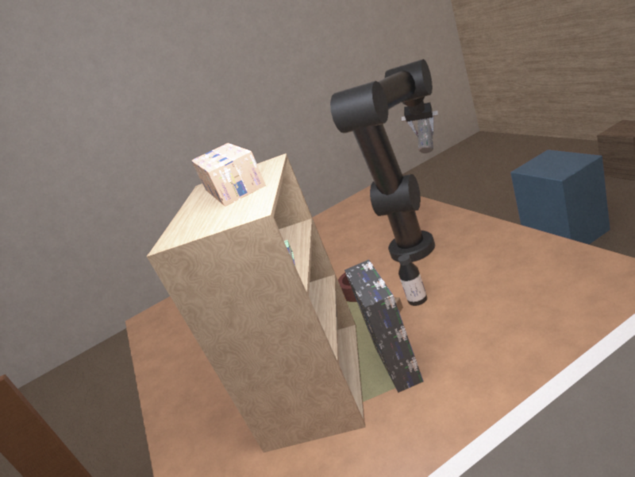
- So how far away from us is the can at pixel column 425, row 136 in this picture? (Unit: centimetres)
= 174.0
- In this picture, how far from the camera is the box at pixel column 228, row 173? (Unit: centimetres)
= 87.0
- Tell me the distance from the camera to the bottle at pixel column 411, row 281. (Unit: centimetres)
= 121.6
